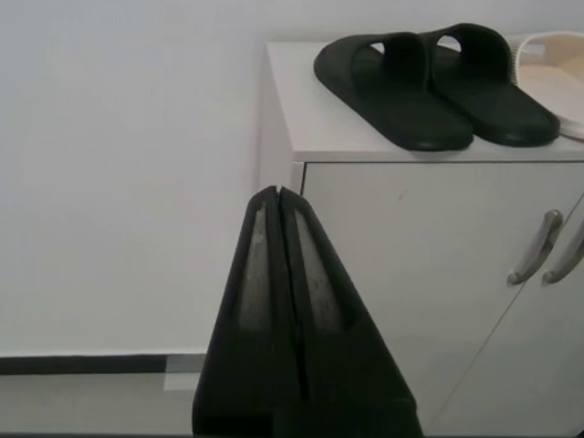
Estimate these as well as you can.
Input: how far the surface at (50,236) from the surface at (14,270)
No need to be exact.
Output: 10 centimetres
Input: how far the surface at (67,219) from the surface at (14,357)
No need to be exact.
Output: 35 centimetres
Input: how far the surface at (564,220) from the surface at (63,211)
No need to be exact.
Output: 55 centimetres
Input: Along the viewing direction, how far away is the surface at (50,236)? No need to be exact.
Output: 56 centimetres
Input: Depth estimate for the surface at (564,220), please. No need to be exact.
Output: 34 centimetres
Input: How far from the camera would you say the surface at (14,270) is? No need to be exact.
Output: 58 centimetres
